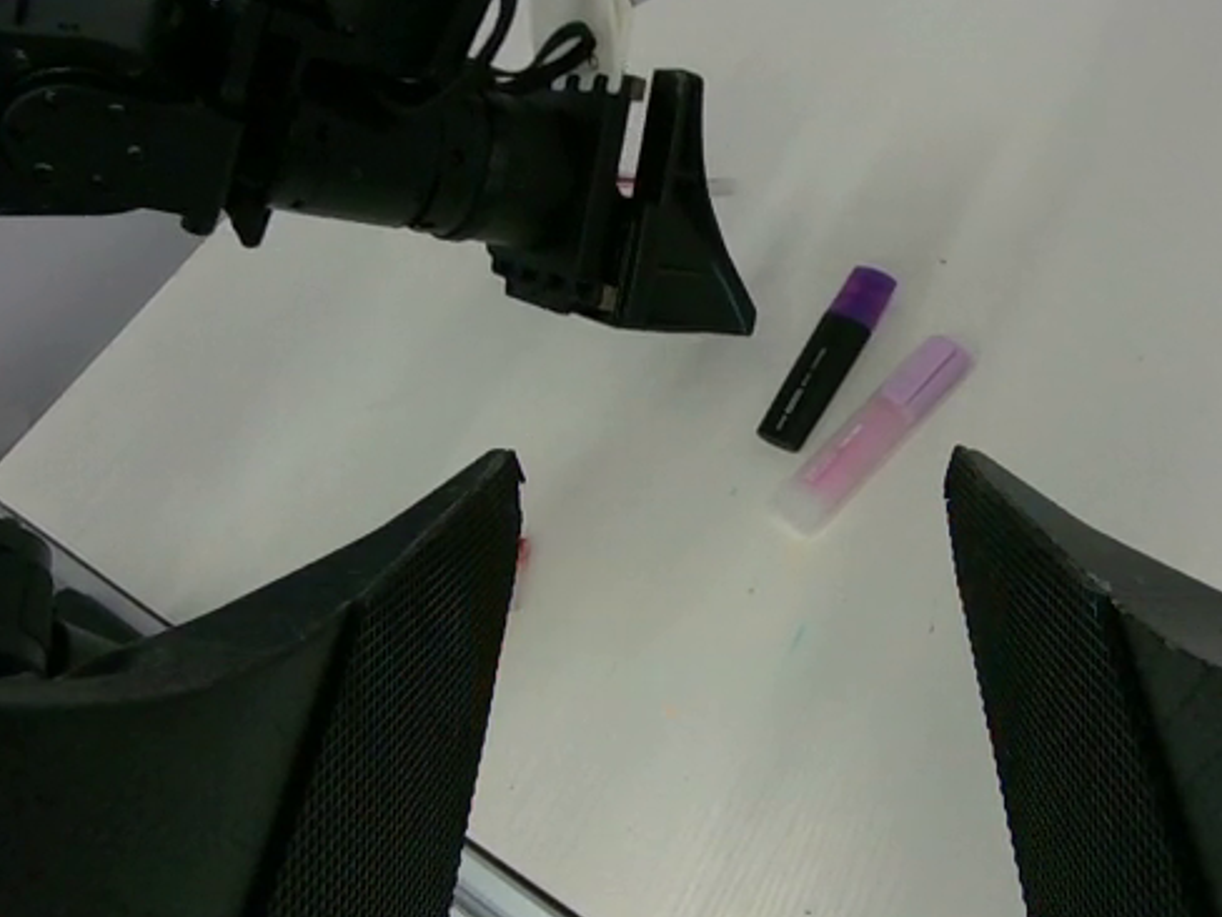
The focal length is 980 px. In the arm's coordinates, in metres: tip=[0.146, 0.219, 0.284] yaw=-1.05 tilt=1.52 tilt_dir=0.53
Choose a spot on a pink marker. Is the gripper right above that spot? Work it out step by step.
Pink marker: at (837, 469)
Where the gripper would land: (952, 830)
Gap right in the image ≈ -0.029 m
Gap up in the image ≈ 0.150 m
Image right, in the arm's axes = (cos(yaw), sin(yaw)) = (cos(-1.05), sin(-1.05)) = (0.498, -0.867)
Image up, in the arm's axes = (-sin(yaw), cos(yaw)) = (0.867, 0.498)
Move = gap right * image right + gap up * image up = -0.029 * (0.498, -0.867) + 0.150 * (0.867, 0.498) = (0.116, 0.100) m
Target = tip + move = (0.146, 0.219) + (0.116, 0.100) = (0.262, 0.319) m
Length of the move = sqrt(0.116^2 + 0.100^2) = 0.153 m
Lined up (within 0.02 m)? 0.153 >= 0.02, so no
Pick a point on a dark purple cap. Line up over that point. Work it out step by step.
Dark purple cap: at (865, 294)
Where the gripper would land: (952, 830)
Gap right in the image ≈ -0.007 m
Gap up in the image ≈ 0.246 m
Image right, in the arm's axes = (cos(yaw), sin(yaw)) = (cos(-1.05), sin(-1.05)) = (0.498, -0.867)
Image up, in the arm's axes = (-sin(yaw), cos(yaw)) = (0.867, 0.498)
Move = gap right * image right + gap up * image up = -0.007 * (0.498, -0.867) + 0.246 * (0.867, 0.498) = (0.210, 0.129) m
Target = tip + move = (0.146, 0.219) + (0.210, 0.129) = (0.356, 0.348) m
Length of the move = sqrt(0.210^2 + 0.129^2) = 0.246 m
Lined up before moving (within 0.02 m)? 0.246 >= 0.02, so no
